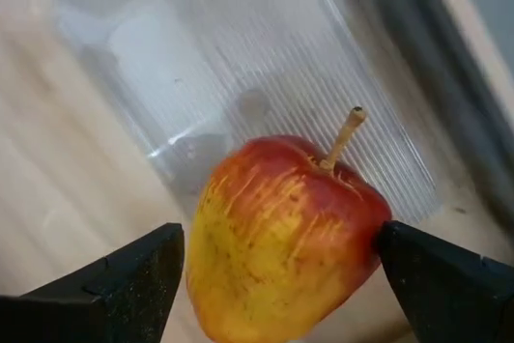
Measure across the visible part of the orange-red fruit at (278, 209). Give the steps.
Actual size ≈ 6.2 cm
Endpoints: (256, 138), (315, 325)
Size in pixels = sqrt((315 - 256)^2 + (325 - 138)^2) = 196 px
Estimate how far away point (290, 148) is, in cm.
10.0
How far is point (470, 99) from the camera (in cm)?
15.1
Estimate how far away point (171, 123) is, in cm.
16.7
